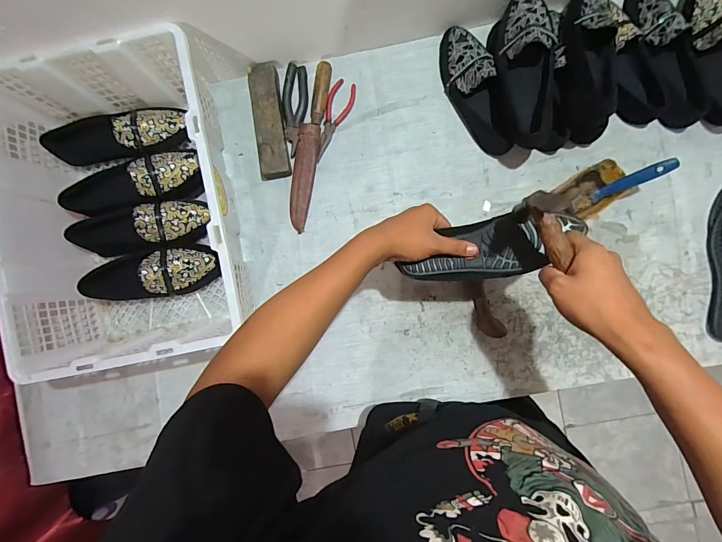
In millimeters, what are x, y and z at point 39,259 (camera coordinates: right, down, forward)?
(-540, -19, 605)

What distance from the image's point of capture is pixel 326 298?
42.3 centimetres

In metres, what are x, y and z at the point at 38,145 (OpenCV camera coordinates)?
(-0.578, -0.225, 0.647)

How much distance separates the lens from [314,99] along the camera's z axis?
2.176ft

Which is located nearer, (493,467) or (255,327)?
(493,467)

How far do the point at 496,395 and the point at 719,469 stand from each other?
0.361 m

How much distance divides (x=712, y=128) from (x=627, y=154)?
162mm

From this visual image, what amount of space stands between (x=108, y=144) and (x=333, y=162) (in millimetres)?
504

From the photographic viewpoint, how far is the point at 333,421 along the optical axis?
669 millimetres

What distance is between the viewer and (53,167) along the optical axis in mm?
663

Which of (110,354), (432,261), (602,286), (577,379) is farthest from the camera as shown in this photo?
(577,379)

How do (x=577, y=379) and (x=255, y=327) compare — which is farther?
(x=577, y=379)

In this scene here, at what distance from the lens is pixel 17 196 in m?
0.587

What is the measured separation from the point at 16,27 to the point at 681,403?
0.894 metres

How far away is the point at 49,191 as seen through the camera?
0.645m

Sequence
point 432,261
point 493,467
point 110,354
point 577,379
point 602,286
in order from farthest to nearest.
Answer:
1. point 577,379
2. point 110,354
3. point 432,261
4. point 602,286
5. point 493,467

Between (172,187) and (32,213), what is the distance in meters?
0.220

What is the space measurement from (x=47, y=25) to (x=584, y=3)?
0.808 m

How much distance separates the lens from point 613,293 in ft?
1.177

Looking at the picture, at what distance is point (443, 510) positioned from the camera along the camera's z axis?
24.8 cm

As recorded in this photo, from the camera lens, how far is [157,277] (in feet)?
2.030

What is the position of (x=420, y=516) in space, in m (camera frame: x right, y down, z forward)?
(0.040, 0.167, 0.246)

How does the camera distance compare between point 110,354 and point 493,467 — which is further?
point 110,354
